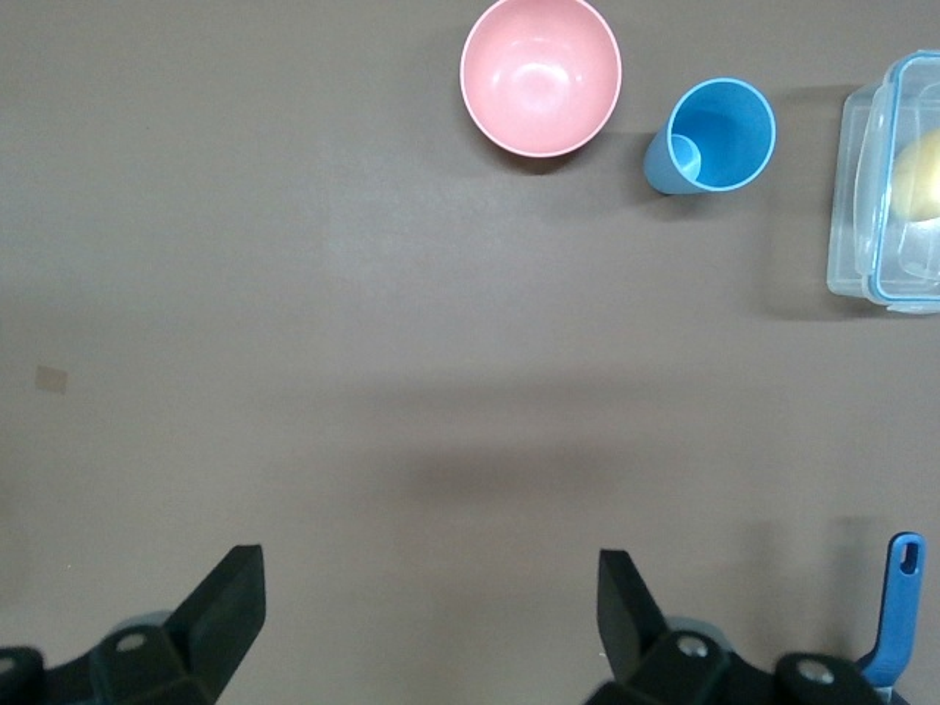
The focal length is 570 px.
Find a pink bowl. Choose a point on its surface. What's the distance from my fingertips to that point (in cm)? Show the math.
Where the fingertips would meet: at (436, 561), depth ≈ 16.4 cm
Pink bowl: at (541, 75), depth ≈ 51.4 cm
Ahead = object depth - fingertip depth = 51.4 - 16.4 = 35.0 cm
Right of the fingertips ≈ 7.2 cm
Down from the fingertips ≈ -31.4 cm
Distance = √(ahead² + right² + down²) = √(35.0² + 7.2² + (-31.4)²) = 47.6 cm
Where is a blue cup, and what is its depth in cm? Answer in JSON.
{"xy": [718, 134], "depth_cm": 49.3}
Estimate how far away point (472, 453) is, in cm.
56.7
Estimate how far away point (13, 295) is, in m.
0.542
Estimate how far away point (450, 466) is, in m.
0.568
